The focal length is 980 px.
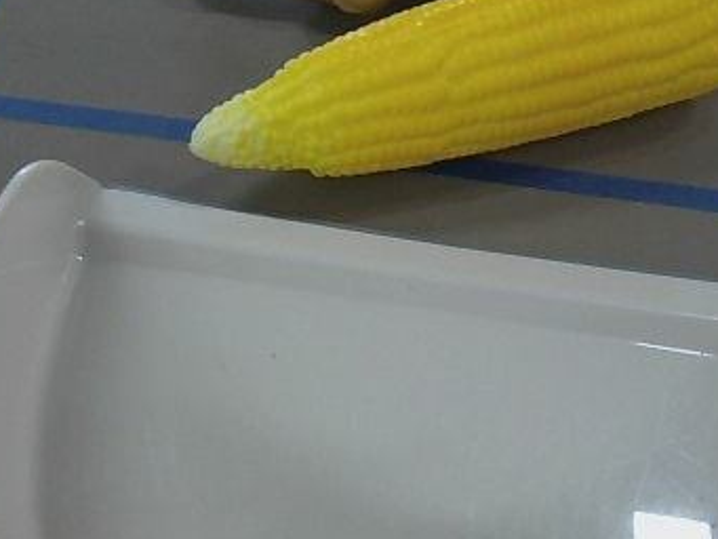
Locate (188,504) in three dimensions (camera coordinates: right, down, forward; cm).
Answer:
(-4.1, 5.6, 23.4)

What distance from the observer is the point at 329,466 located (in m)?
0.241

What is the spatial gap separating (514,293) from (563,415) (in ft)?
0.128

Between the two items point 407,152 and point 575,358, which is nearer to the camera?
point 575,358

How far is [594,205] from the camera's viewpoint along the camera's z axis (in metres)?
0.303

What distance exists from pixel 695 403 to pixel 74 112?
0.683 feet

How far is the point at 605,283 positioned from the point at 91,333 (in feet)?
0.467

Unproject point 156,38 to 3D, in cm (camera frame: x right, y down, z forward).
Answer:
(-6.8, -7.8, 34.4)

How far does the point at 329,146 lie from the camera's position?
0.925 feet

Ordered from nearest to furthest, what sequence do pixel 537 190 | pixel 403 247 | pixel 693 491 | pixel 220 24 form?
pixel 693 491, pixel 403 247, pixel 537 190, pixel 220 24

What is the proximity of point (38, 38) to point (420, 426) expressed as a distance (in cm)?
19.3

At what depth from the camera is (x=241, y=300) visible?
272 mm

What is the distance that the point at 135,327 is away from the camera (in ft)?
0.870

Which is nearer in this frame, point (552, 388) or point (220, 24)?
point (552, 388)

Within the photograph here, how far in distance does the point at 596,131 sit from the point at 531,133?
0.037 m

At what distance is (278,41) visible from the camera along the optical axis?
34.6cm

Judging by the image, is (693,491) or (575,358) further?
(575,358)

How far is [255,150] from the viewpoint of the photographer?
282 millimetres

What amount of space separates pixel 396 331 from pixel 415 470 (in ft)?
0.138

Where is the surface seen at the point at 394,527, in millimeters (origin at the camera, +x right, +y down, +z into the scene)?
(9, 62, 231)

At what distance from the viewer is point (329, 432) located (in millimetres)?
247

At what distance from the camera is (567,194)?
0.305m

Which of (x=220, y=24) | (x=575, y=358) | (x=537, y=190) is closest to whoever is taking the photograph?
(x=575, y=358)
